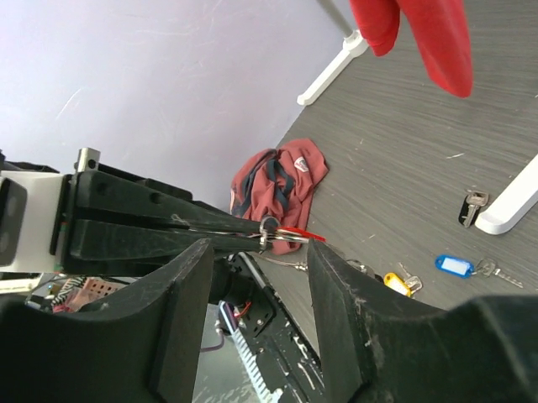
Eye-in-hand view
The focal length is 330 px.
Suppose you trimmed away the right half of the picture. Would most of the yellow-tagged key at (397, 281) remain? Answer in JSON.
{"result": "no"}

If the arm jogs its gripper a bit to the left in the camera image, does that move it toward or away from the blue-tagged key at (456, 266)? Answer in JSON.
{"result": "away from"}

